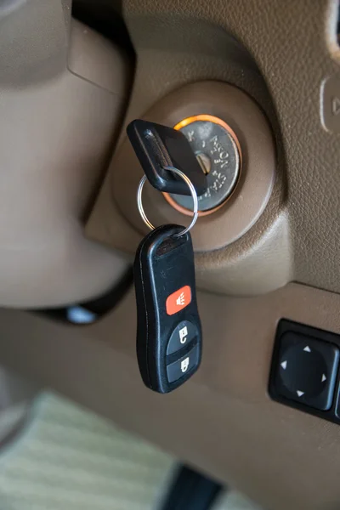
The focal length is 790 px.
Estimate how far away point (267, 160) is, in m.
0.30
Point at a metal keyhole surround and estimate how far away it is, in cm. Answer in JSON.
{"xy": [211, 162], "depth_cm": 31.6}
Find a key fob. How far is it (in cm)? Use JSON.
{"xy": [166, 309], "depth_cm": 29.4}
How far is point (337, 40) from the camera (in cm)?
27.4
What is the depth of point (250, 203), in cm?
30.8
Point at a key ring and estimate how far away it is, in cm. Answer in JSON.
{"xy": [192, 195], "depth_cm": 29.9}
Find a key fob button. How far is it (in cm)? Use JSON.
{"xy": [183, 365], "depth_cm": 30.8}
